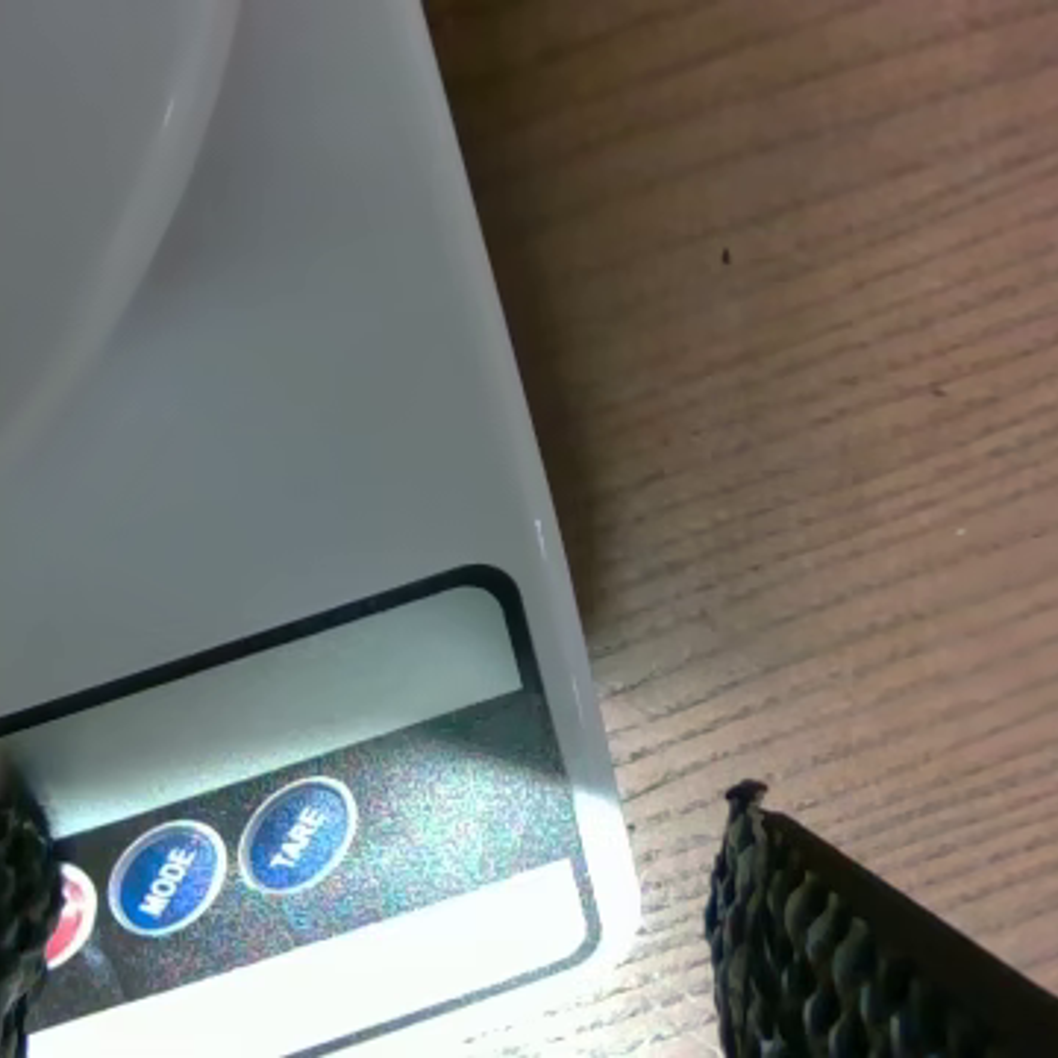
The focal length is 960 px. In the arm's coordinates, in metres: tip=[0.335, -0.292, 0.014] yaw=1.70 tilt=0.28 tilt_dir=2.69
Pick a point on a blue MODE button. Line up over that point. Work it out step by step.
Blue MODE button: at (166, 877)
Spot straight below the gripper: (373, 840)
Offset right in the image: about -0.022 m
Offset up in the image: about -0.003 m
Image right, in the arm's axes = (cos(yaw), sin(yaw)) = (cos(1.70), sin(1.70)) = (-0.129, 0.992)
Image up, in the arm's axes = (-sin(yaw), cos(yaw)) = (-0.992, -0.129)
Move = offset right * image right + offset up * image up = -0.022 * (-0.129, 0.992) + (-0.003) * (-0.992, -0.129) = (0.006, -0.021) m
New position = tip + move = (0.335, -0.292) + (0.006, -0.021) = (0.341, -0.313) m
Length of the move = sqrt(0.006^2 + (-0.021)^2) = 0.022 m
Lined up before moving (within 0.02 m)? 0.022 >= 0.02, so no
